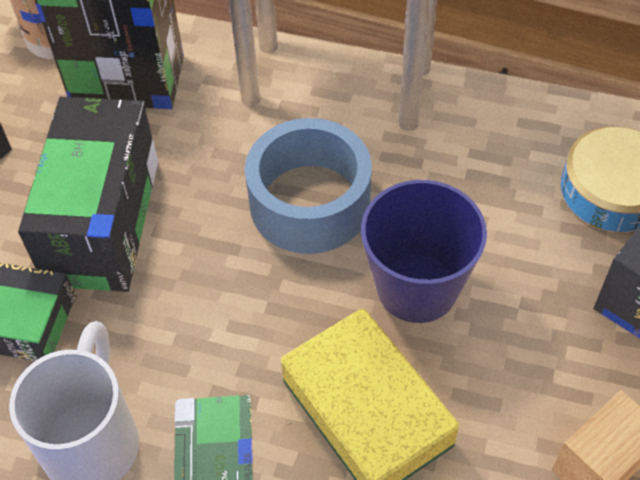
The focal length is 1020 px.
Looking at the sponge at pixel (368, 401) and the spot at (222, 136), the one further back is the spot at (222, 136).
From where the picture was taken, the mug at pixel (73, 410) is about 721 millimetres away.
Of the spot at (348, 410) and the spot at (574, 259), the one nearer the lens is the spot at (348, 410).
